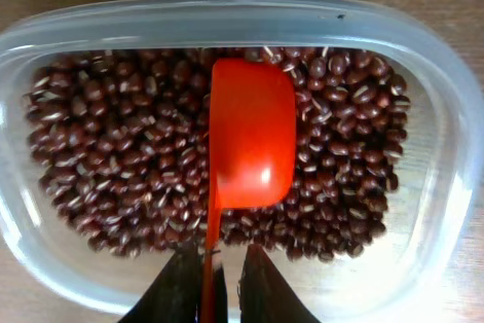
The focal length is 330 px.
Horizontally in the image, is the orange-red scoop at <251, 133> on the left or the right of the red-brown beans at <113, 158>?
right
If we drive the gripper forward 0.06 m, do the fingertips go past the point where they'd be even with the red-brown beans at <113, 158>? Return a boolean.
True
Up or down: which image direction moves the gripper toward the orange-red scoop at <251, 133>?
up
